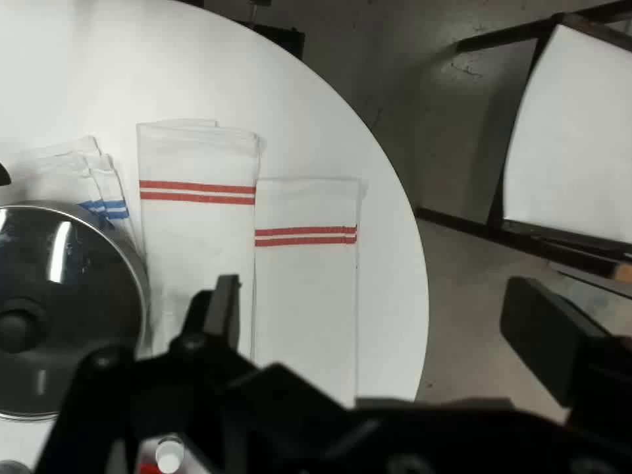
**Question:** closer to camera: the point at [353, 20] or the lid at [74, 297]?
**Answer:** The lid at [74, 297]

